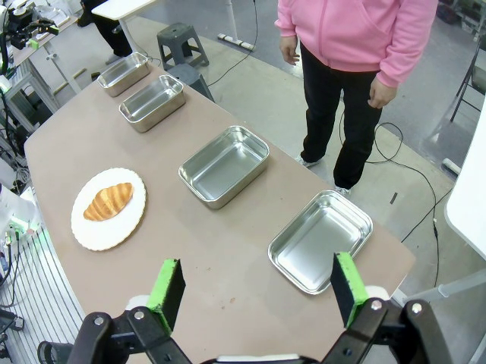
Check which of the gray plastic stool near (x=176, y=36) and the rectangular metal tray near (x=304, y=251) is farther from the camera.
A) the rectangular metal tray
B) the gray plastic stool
B
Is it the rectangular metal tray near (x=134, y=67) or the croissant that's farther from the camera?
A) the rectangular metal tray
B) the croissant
A
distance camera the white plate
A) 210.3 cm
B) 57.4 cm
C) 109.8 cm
B
